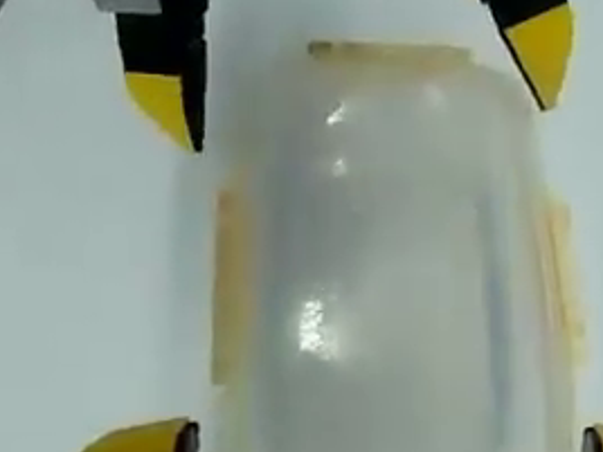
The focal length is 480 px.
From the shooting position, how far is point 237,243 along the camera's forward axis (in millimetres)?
219

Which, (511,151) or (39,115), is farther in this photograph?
(39,115)

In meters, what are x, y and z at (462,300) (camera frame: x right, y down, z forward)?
(0.072, 0.035, 0.205)

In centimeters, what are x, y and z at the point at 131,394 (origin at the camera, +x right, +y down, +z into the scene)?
(-8.0, 7.7, 19.9)

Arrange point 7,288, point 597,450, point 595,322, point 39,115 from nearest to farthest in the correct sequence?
point 597,450 < point 595,322 < point 7,288 < point 39,115

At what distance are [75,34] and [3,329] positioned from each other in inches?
7.38

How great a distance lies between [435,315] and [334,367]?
51mm

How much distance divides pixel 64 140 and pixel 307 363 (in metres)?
0.179

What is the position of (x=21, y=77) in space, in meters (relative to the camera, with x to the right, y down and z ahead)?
(-0.189, -0.092, 0.263)

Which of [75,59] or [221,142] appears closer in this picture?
[221,142]

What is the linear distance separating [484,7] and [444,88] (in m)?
0.077

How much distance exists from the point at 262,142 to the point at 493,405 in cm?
16.8

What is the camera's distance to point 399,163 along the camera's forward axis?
22.8 centimetres

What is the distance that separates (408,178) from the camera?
22.6cm

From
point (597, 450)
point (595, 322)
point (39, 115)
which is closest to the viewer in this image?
point (597, 450)

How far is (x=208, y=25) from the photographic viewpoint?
0.868 feet

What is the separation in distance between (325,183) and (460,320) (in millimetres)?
91

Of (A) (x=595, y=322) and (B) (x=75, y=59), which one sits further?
(B) (x=75, y=59)

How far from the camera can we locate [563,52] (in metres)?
0.112

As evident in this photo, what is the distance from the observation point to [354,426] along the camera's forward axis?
191mm

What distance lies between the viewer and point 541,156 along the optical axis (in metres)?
0.226

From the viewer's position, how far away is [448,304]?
20.5 centimetres

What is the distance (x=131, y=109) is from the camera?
0.248 meters
